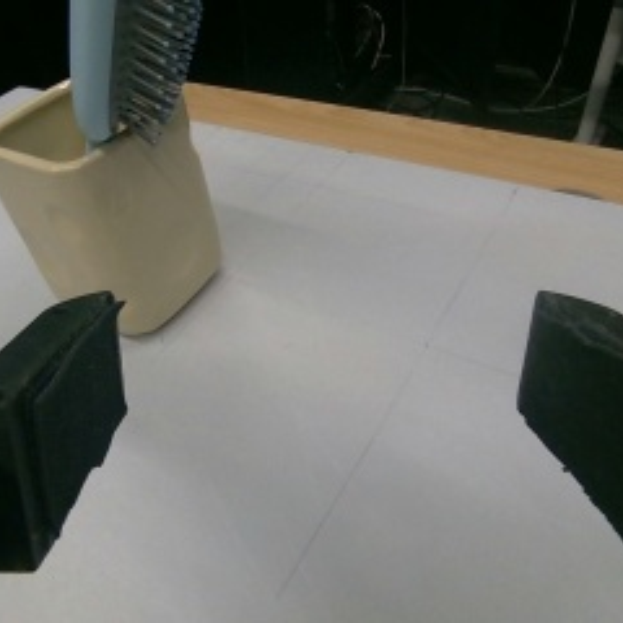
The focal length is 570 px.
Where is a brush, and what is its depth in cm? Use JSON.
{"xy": [133, 35], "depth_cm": 20.4}
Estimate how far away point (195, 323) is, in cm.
30.6
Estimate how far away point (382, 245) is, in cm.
33.3
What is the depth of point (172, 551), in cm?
21.8
